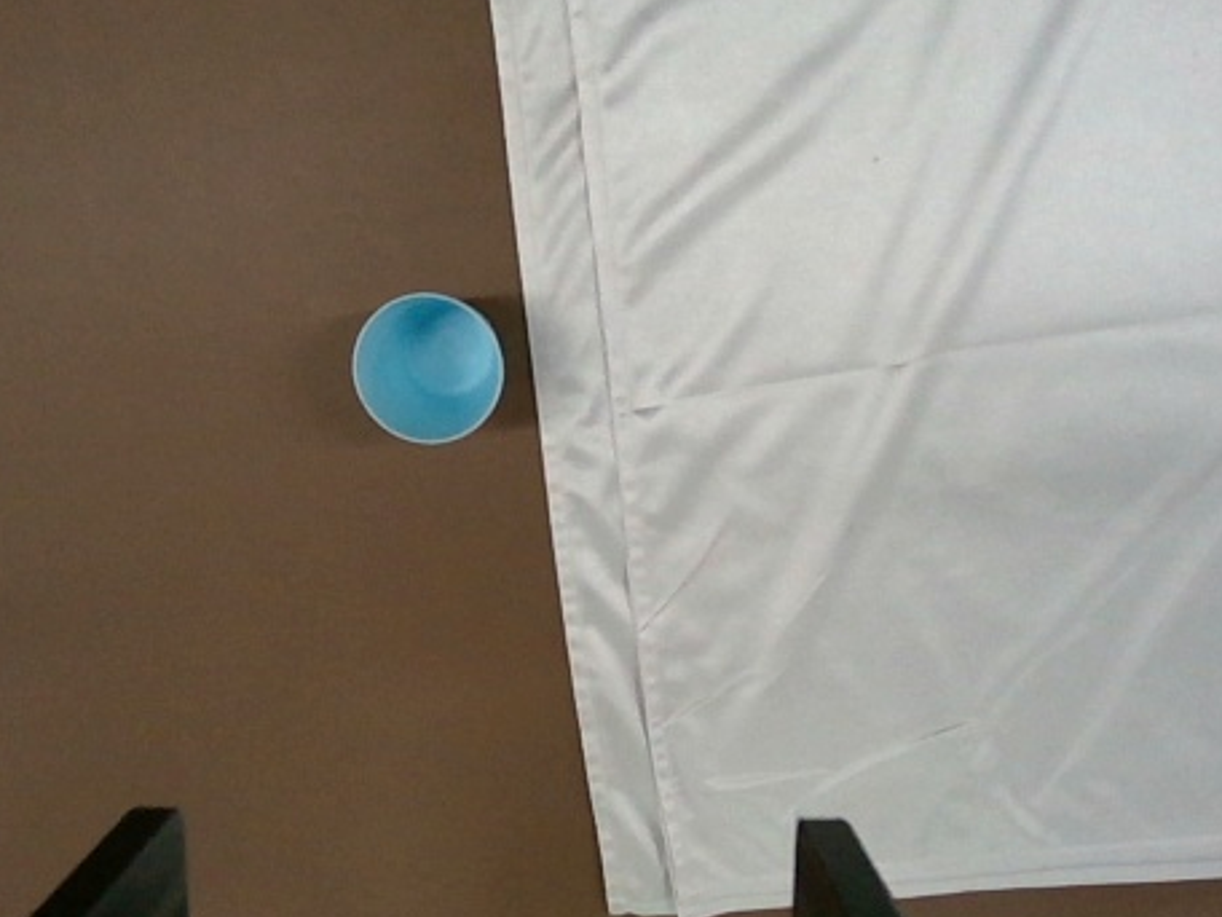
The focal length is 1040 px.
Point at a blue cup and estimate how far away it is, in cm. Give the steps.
Location: (427, 355)
Edge pixels: (428, 293), (428, 443)
Apparent span = 443 - 293 = 150 px
Actual span ~ 8.3 cm
Depth = focal length * actual span / apparent span = 1040 * 8.3 / 150 = 57.5 cm
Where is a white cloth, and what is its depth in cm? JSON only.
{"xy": [958, 154], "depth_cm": 56.8}
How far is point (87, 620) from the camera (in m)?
0.651
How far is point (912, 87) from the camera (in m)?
0.561
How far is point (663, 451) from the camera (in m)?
0.613
